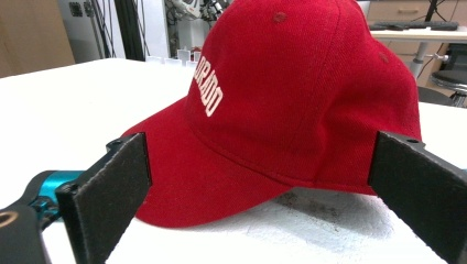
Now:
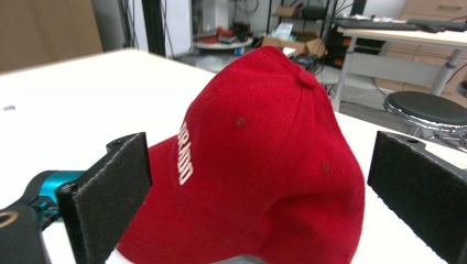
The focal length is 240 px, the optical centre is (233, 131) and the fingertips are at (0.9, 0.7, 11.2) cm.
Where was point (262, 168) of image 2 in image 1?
[317, 55]
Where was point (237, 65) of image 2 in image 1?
out of view
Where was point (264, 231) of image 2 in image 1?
[321, 146]
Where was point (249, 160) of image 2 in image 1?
[298, 49]
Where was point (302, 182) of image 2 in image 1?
[363, 71]
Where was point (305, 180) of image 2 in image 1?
[366, 69]
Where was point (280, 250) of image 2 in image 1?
[340, 168]
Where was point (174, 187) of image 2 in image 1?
[199, 125]
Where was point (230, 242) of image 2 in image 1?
[278, 173]
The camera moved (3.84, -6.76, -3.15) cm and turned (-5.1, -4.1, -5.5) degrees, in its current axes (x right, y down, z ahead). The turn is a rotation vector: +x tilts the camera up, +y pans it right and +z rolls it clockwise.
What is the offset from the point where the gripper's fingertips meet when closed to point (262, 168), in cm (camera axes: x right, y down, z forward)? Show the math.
Same point in image 1: (317, 55)
Lens distortion: small
Without the rotation = (317, 55) rotated by (5.1, 4.1, 5.5) degrees = (348, 38)
Parallax in y = 38 - 168 = -130 px
Pixels from centre = 38 - 131 = -93 px
Depth = (focal length · move down - pixels from centre · move ahead) / parallax = (240 · (-6.76) - (-93) · (-3.15)) / (-130) = (-1622.4 - 292.95) / (-130) = -1915.35 / (-130) = 14.7 cm
Right of the camera = (x - centre x) · depth / focal length = (262 - 233) · 14.7 / 240 = 1.8 cm
Down from the camera = (y - centre y) · depth / focal length = (168 - 131) · 14.7 / 240 = 2.3 cm
Offset = (right, down, depth) - fingertips = (1.8, 2.3, 14.7) - (0.9, 0.7, 11.2) = (0.9, 1.6, 3.5) cm
Would closing now pinch that exact spot? no
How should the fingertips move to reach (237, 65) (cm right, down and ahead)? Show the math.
Same point in image 1: out of view, so can't triangulate
Depth by eye ≈ 19.1 cm
Right of the camera = (x - centre x) · depth / focal length = (237 - 233) · 19.1 / 240 = 0.3 cm
Down from the camera = (y - centre y) · depth / focal length = (65 - 131) · 19.1 / 240 = -5.3 cm
Offset = (right, down, depth) - fingertips = (0.3, -5.3, 19.1) - (0.9, 0.7, 11.2) = (-0.6, -6.0, 7.9) cm
Would closing now pinch that exact spot? no
